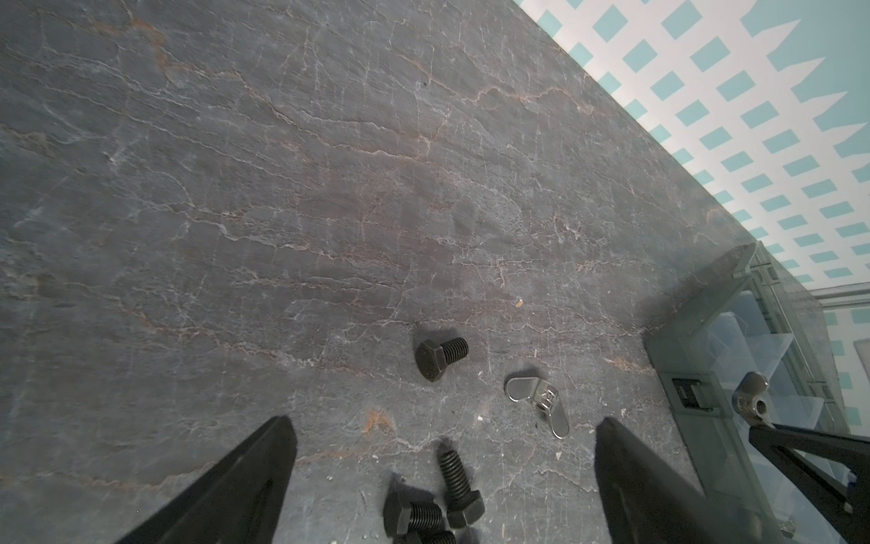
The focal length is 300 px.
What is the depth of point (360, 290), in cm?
19.9
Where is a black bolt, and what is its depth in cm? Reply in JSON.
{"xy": [433, 356], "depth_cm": 18.9}
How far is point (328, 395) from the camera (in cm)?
17.5
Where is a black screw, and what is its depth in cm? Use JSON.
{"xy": [406, 516], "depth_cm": 16.2}
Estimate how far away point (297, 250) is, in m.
0.19
